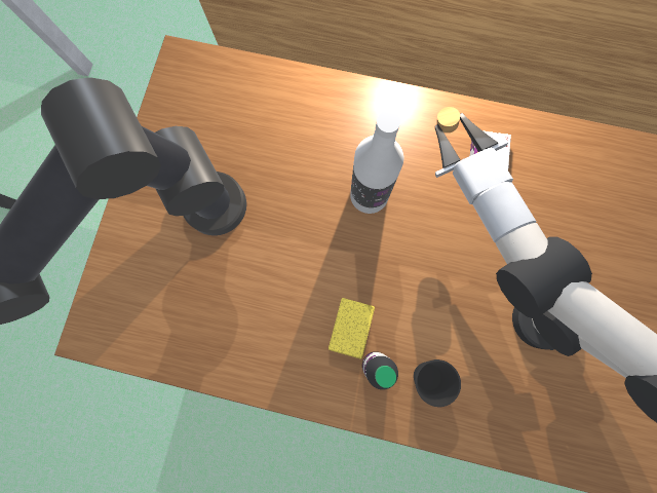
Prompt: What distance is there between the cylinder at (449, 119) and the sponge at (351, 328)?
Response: 39.0 cm

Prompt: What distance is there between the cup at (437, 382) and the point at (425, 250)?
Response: 24.5 cm

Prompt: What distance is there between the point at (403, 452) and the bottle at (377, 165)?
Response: 133.3 cm

